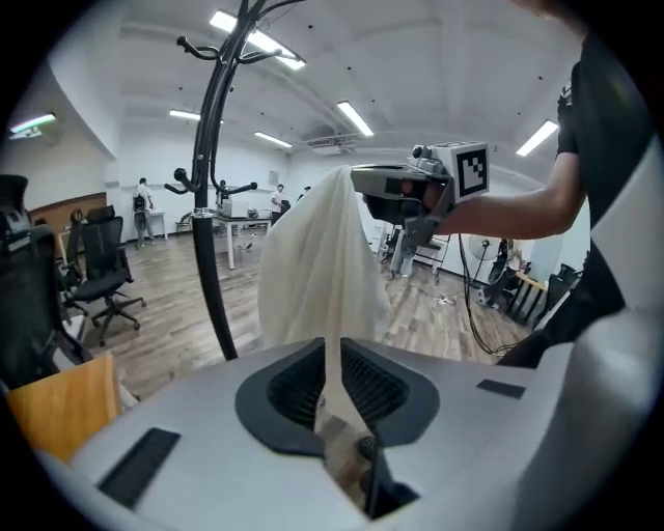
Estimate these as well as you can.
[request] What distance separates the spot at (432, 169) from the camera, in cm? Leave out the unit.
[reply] 14.7
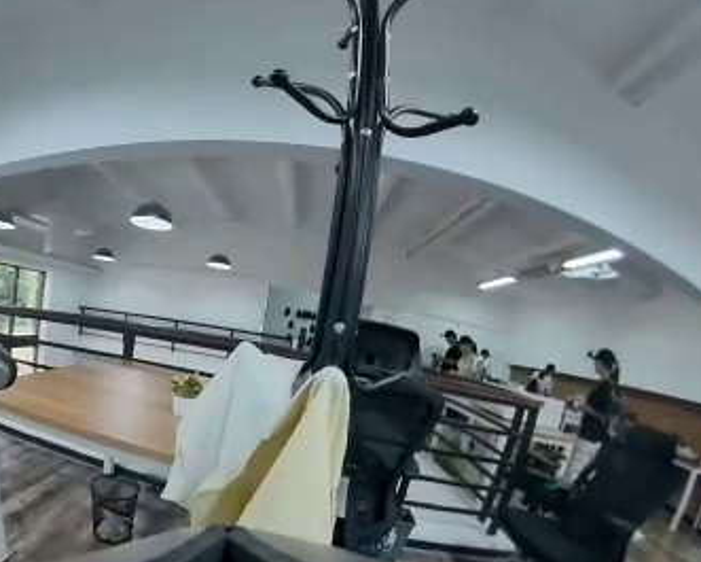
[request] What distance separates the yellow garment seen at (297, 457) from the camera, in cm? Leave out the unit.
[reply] 21.3
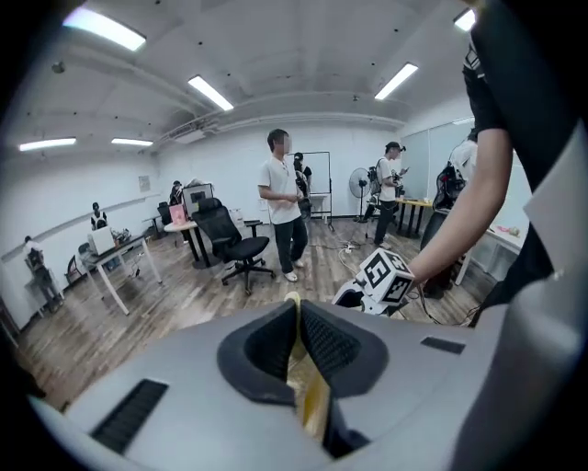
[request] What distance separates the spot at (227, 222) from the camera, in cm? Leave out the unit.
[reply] 169.8
